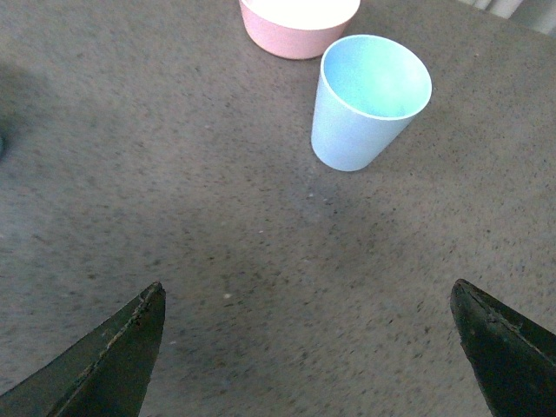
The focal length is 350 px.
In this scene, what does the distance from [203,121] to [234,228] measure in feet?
0.346

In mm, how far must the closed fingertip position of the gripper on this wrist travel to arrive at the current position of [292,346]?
146

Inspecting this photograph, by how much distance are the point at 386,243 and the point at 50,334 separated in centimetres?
24.0

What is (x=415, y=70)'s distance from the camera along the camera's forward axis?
248mm

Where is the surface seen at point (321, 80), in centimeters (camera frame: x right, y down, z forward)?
(2.9, -8.9, 23.1)

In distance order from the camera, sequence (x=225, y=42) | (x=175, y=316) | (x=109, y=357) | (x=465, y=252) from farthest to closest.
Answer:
1. (x=225, y=42)
2. (x=465, y=252)
3. (x=175, y=316)
4. (x=109, y=357)

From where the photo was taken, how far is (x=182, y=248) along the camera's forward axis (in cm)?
24.8

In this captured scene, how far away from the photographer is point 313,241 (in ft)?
0.873

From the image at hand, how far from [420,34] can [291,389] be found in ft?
1.335

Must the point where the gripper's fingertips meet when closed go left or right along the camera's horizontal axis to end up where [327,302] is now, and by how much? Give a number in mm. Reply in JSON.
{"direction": "right", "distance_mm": 27}

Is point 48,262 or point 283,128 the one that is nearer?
point 48,262

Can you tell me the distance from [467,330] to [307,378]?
6.05 inches

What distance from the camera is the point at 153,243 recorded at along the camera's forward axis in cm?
24.7

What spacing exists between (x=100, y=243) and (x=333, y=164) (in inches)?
7.38

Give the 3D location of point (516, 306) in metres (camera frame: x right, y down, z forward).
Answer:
(0.186, 0.073, 0.267)

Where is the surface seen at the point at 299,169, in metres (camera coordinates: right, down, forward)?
(0.018, -0.036, 0.294)

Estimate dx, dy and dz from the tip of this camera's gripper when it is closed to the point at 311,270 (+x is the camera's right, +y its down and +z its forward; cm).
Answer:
(1.7, 2.0, 15.5)

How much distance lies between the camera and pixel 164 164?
0.277 meters

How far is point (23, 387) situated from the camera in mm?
62

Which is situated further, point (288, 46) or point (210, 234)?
point (288, 46)

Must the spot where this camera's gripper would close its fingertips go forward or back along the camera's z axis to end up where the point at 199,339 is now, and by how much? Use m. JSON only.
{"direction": "forward", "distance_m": 0.123}

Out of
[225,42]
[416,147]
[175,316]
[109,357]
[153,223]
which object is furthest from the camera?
[225,42]

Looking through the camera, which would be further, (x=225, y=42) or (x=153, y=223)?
(x=225, y=42)

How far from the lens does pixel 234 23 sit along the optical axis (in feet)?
1.204

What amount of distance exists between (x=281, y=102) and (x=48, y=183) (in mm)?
206

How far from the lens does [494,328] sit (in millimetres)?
82

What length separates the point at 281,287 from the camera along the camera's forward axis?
0.807 feet
